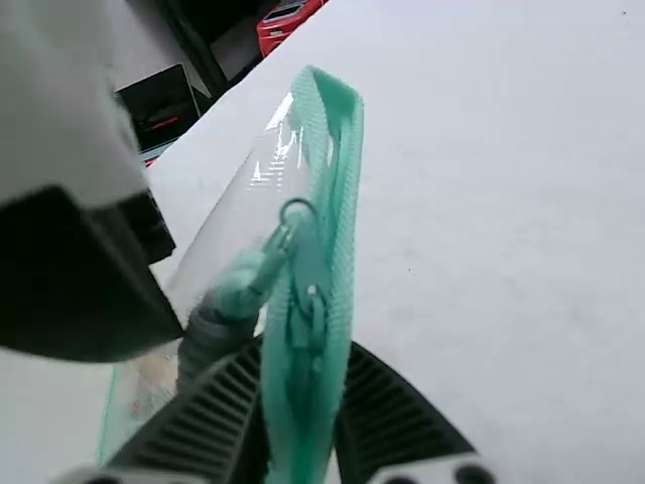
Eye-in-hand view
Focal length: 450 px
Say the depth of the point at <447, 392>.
approx. 198 millimetres
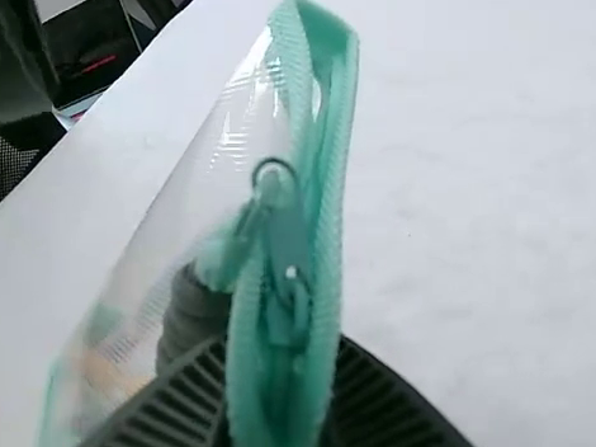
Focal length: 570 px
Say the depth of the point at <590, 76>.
approx. 244 millimetres
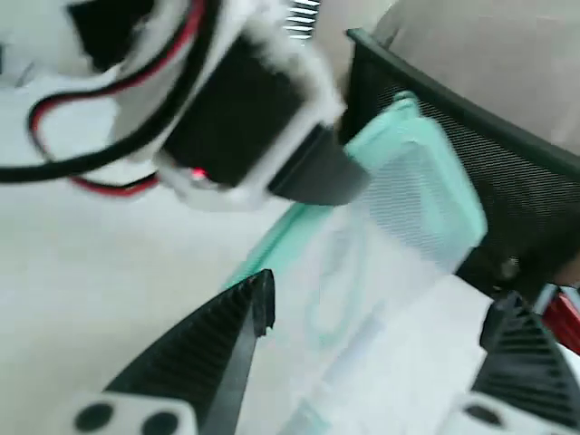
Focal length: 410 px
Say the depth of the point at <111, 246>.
approx. 366 millimetres
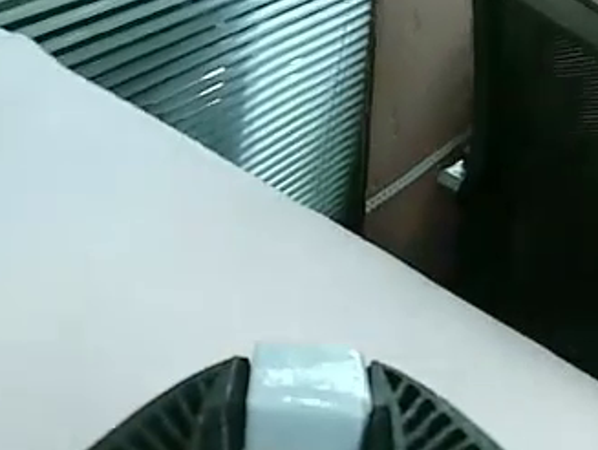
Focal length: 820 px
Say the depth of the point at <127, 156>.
approx. 617 millimetres
